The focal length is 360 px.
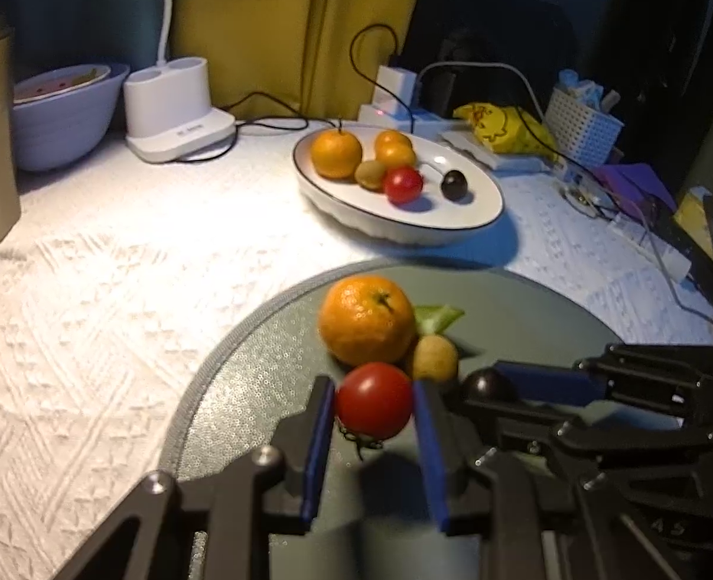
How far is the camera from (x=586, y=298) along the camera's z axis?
253 mm

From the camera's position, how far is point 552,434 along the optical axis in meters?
0.107

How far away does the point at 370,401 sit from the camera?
11.0 cm

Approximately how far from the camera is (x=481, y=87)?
1.363 ft

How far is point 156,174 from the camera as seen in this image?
0.870ft

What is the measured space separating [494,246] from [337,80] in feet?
0.916

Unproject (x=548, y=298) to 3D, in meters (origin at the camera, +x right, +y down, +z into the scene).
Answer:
(0.140, 0.006, 0.239)

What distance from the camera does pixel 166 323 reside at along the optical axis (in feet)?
0.547

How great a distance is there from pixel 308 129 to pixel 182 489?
1.296 feet

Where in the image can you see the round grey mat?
[257, 365]

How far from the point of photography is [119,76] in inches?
9.09

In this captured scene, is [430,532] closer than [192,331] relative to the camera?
Yes

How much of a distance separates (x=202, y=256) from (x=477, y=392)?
171 millimetres

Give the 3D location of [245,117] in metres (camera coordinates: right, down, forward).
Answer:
(-0.134, -0.205, 0.384)

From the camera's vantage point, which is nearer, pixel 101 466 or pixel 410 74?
pixel 101 466

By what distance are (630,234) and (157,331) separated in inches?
18.86

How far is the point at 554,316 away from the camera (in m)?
0.225

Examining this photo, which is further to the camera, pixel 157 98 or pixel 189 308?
pixel 157 98
